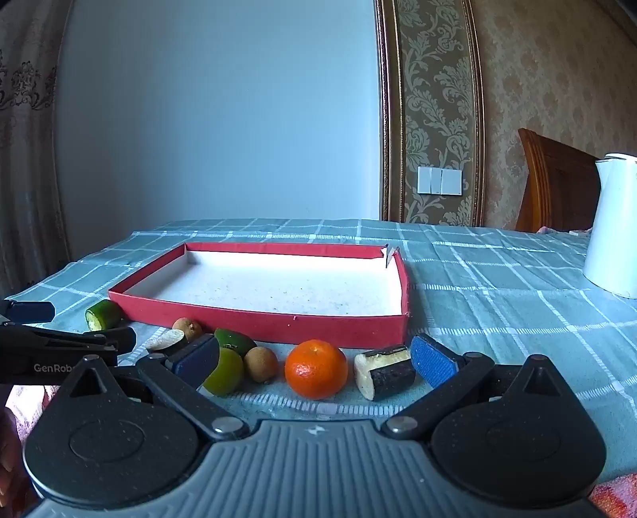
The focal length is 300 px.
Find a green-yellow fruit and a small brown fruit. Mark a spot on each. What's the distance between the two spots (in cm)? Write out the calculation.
Green-yellow fruit: pixel (225, 371), depth ~ 18.7 cm
Small brown fruit: pixel (261, 363), depth ~ 20.2 cm
Gap in the image plane ~ 2.3 cm
Depth gap = 20.2 - 18.7 = 1.5 cm
Total distance = sqrt(gap in the image plane**2 + depth gap**2) = sqrt(2.3**2 + 1.5**2) = 2.7 cm
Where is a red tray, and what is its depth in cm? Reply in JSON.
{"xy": [279, 323], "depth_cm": 24.2}
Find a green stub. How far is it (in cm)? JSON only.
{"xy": [102, 315], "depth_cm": 25.0}
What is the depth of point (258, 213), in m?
0.954
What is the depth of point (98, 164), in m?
0.826
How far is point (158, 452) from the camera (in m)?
0.043
